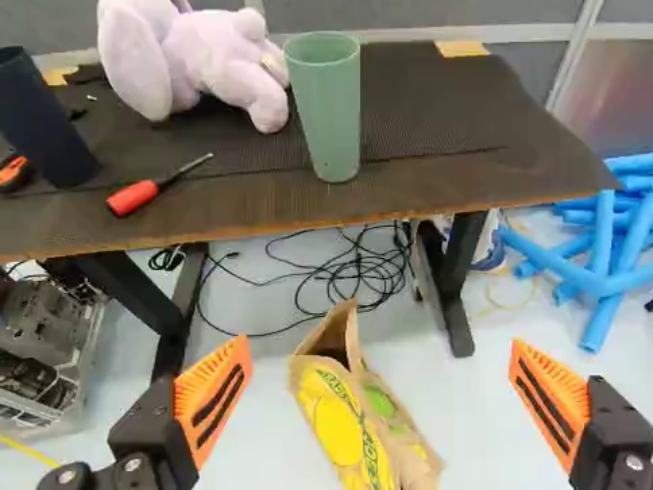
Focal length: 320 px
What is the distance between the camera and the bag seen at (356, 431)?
approximately 0.654 m
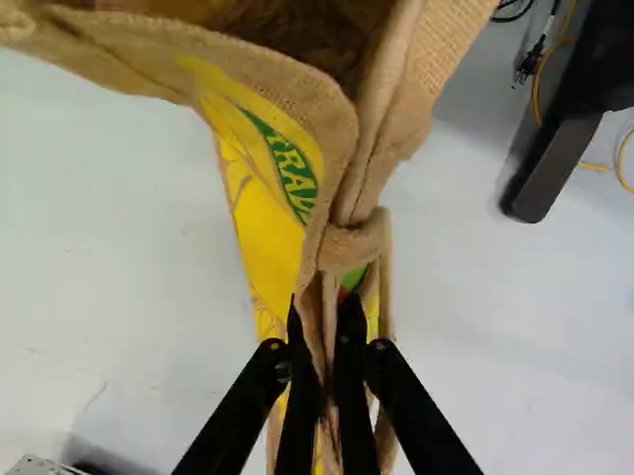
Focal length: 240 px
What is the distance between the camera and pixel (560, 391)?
approximately 0.508 m
